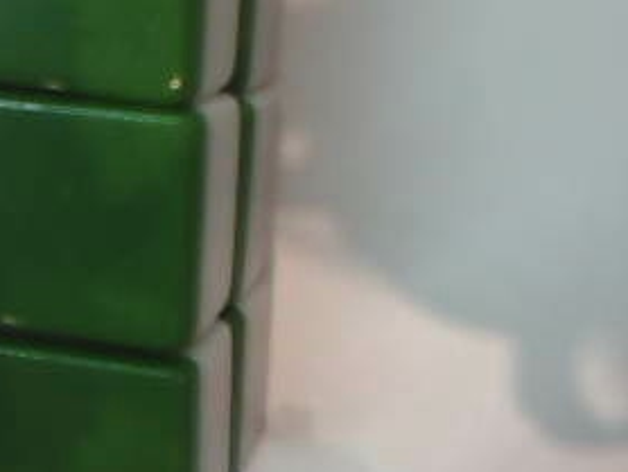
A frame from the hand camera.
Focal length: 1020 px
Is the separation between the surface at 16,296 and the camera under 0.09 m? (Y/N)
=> N.
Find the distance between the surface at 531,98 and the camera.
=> 0.159 m.
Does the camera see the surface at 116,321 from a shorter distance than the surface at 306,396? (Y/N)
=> Y.
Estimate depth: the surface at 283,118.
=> 0.169 m.
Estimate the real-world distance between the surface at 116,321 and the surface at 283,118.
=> 0.051 m.
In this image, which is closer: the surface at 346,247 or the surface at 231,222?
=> The surface at 231,222.
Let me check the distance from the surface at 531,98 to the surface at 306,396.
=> 0.064 m.
